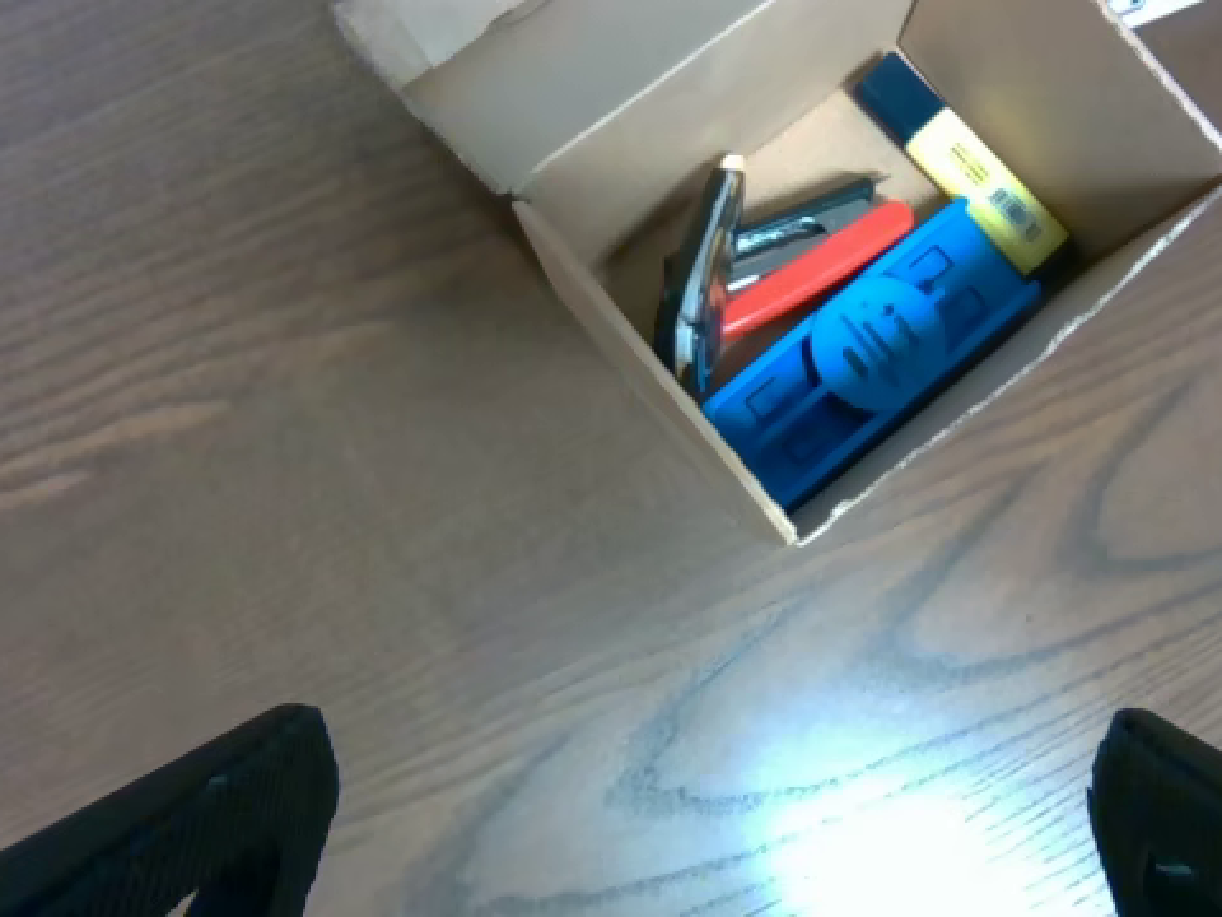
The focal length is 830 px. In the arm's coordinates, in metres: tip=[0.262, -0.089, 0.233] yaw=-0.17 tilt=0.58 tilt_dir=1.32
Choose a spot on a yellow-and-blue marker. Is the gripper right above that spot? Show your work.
Yellow-and-blue marker: at (968, 166)
Where the gripper would land: (670, 617)
Error right in the picture ≈ 0.121 m
Error up in the picture ≈ 0.188 m
Picture right, in the arm's axes = (cos(yaw), sin(yaw)) = (cos(-0.17), sin(-0.17)) = (0.986, -0.169)
Picture up, in the arm's axes = (-sin(yaw), cos(yaw)) = (0.169, 0.986)
Move = error right · picture right + error up · picture up = 0.121 · (0.986, -0.169) + 0.188 · (0.169, 0.986) = (0.151, 0.165) m
Goal = tip + move = (0.262, -0.089) + (0.151, 0.165) = (0.413, 0.076) m
Length of the move = √(0.151² + 0.165²) = 0.224 m
Lined up (within 0.02 m)? 0.224 ≥ 0.02, so no
